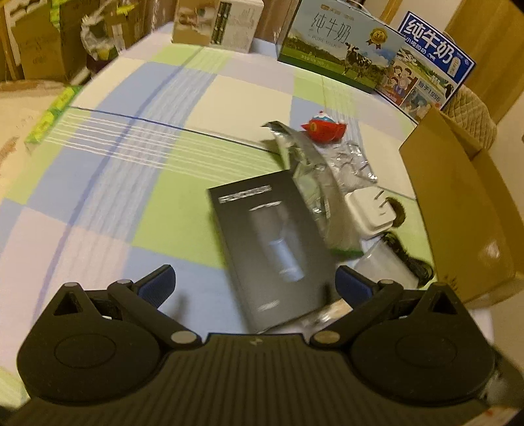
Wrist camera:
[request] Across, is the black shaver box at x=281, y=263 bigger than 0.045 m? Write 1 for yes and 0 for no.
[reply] 1
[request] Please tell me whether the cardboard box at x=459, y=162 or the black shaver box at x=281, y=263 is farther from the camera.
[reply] The cardboard box.
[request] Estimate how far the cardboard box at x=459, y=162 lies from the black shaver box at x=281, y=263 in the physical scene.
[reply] 0.324 m.
